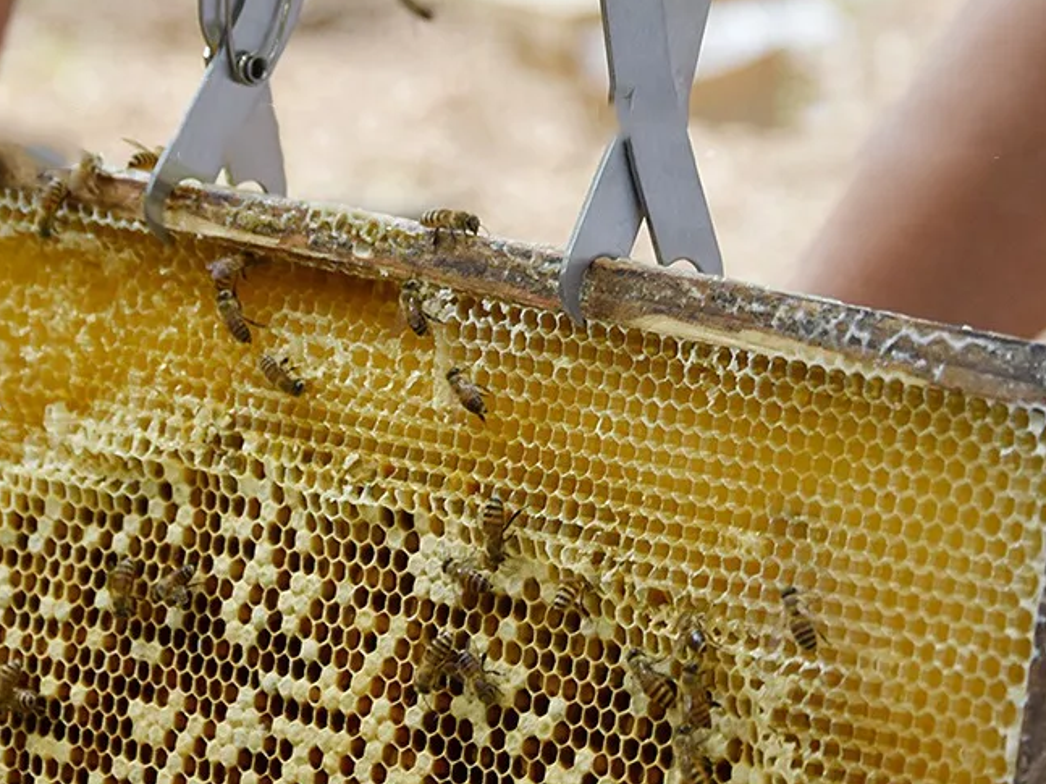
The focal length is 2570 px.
Which has the lower depth value, point (799, 332) or point (249, 154)? Return JSON.
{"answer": "point (799, 332)"}
Please tell me the depth of the bee on wooden bar @ (65, 191) as seen from the camera. [mm] Return JSON.
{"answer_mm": 595}
Does point (207, 510) sit beyond the 270 mm mark from the camera? Return JSON.
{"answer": true}
I want to know how far point (723, 370) is from the camera. [mm] Return JSON.
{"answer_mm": 533}
Please determine how far apart point (799, 332) and the bee on wooden bar @ (65, 191) are. [mm] Return JSON.
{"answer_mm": 178}
